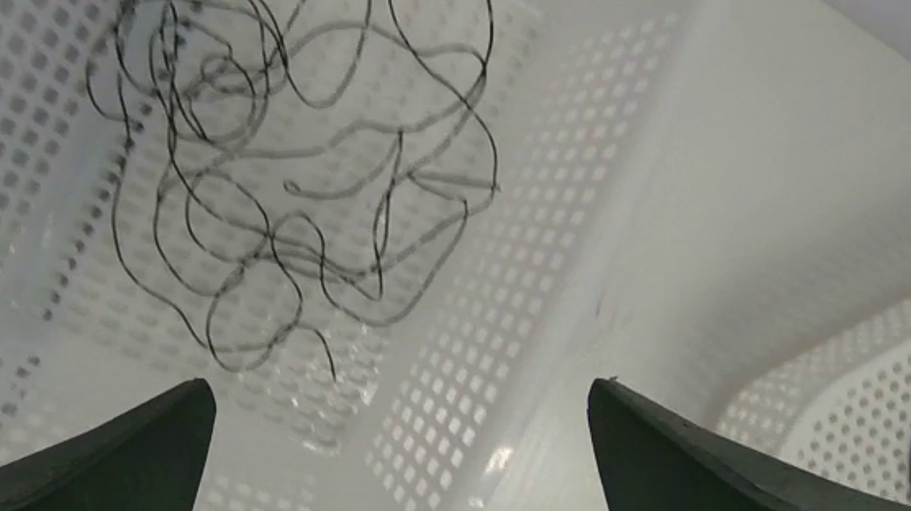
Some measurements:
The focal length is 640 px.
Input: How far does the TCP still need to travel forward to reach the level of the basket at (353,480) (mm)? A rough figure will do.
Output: 70
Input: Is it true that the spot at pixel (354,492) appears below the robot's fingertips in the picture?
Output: yes
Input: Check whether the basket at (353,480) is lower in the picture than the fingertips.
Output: yes
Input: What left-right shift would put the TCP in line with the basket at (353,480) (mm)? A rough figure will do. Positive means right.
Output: -16
